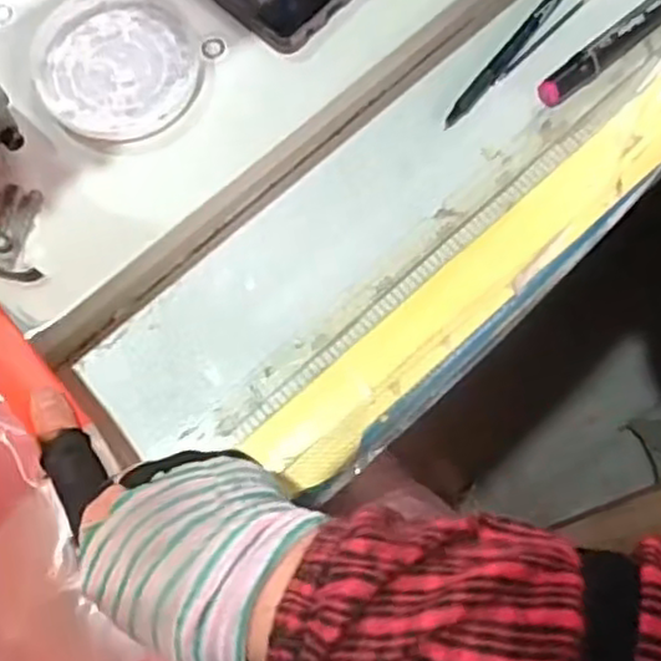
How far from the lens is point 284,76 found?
0.44 m

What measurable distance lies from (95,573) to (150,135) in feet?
0.76

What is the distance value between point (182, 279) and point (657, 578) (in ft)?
0.98

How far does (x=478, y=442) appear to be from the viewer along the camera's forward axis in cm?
116.7

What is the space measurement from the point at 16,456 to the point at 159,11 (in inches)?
10.12

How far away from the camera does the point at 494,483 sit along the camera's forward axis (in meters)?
1.16

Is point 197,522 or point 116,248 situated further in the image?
point 116,248

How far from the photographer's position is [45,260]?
0.41 metres

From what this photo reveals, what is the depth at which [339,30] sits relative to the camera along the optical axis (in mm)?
440

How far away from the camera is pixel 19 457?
387 millimetres

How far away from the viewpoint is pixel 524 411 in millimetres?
1196

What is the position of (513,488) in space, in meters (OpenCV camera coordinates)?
(0.273, 0.236, 1.169)

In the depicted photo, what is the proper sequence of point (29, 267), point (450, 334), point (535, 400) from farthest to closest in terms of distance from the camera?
point (535, 400) → point (450, 334) → point (29, 267)

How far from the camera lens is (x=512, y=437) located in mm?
1185

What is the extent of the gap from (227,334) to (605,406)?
91.5 centimetres

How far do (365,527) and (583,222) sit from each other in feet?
0.87

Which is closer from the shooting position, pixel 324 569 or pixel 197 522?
pixel 324 569

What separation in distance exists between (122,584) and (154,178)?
21.4cm

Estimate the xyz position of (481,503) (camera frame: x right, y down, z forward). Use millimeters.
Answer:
(220, 252, 1143)

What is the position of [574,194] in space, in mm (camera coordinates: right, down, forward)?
(147, -82, 471)

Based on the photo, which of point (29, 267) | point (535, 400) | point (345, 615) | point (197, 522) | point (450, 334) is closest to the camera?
point (345, 615)

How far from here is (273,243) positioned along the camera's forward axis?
46.3 cm

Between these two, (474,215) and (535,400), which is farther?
(535,400)
